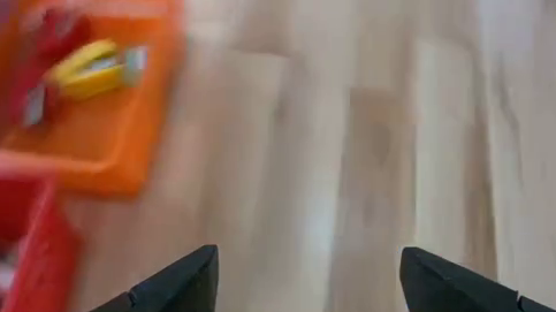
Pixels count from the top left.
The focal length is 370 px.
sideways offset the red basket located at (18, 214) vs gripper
132 millimeters to the left, more or less.

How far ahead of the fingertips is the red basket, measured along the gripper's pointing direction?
Something like 64 millimeters.

